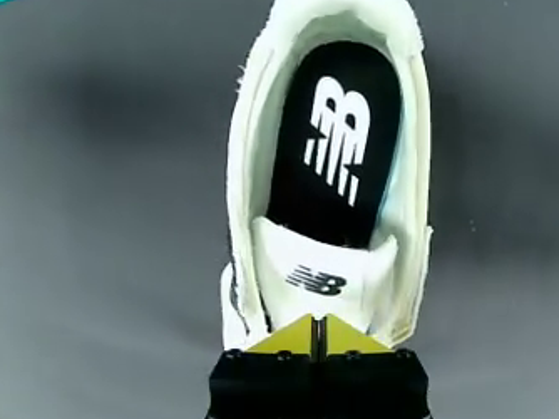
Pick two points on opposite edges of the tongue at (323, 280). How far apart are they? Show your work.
Actual size ≈ 4.8 cm
Edges: (256, 271), (389, 290)
Size in the image = √((389 − 256)² + (290 − 271)²) = 134 px
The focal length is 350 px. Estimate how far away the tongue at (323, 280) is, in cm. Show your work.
Depth = focal length × actual size ÷ size in the image = 350 × 4.8 ÷ 134 = 12.5 cm
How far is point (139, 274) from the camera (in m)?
0.23
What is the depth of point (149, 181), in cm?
22.0
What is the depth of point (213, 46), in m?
0.20
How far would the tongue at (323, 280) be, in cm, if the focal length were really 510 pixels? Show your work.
Depth = focal length × actual size ÷ size in the image = 510 × 4.8 ÷ 134 = 18.3 cm
